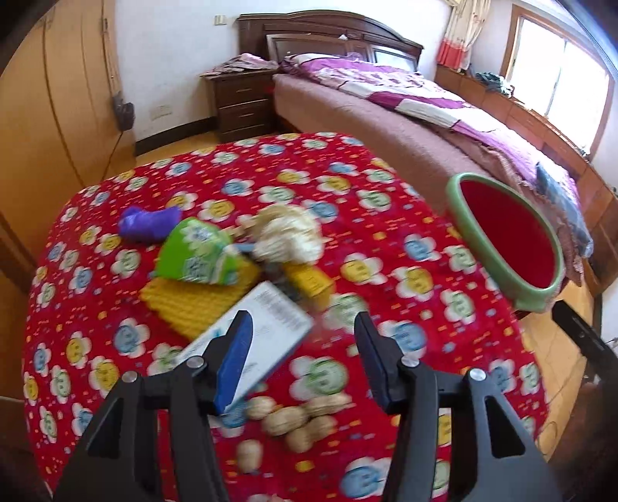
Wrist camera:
Give the depth of the crumpled paper ball at (286,232) relative to the camera. I need it in m.
=> Relative to the camera, the crumpled paper ball at (286,232) sits at a depth of 0.175 m.
Which one is farther, camera-wise: the small yellow box at (309,284) or the red flowered tablecloth at (270,185)?
=> Of the small yellow box at (309,284) and the red flowered tablecloth at (270,185), the one sitting further away is the red flowered tablecloth.
Estimate how far the green wrapper at (197,253) lies from the spot at (228,383) in the physical scene. I need it in m.
=> In the real scene, the spot at (228,383) and the green wrapper at (197,253) are separated by 0.121 m, point to point.
Is it the dark nightstand at (241,104) or the purple wrapper at (149,224) that's closer to the camera?
=> Looking at the dark nightstand at (241,104) and the purple wrapper at (149,224), the camera sits closer to the purple wrapper.
Figure out whether the yellow knitted mat at (193,301) or the spot at (230,148) is nearer the camera.
=> For the spot at (230,148) versus the yellow knitted mat at (193,301), closer to the camera is the yellow knitted mat at (193,301).
For the log: distance between the dark nightstand at (241,104) and the purple wrapper at (149,224) (m)?
=> The straight-line distance between the dark nightstand at (241,104) and the purple wrapper at (149,224) is 1.520 m.
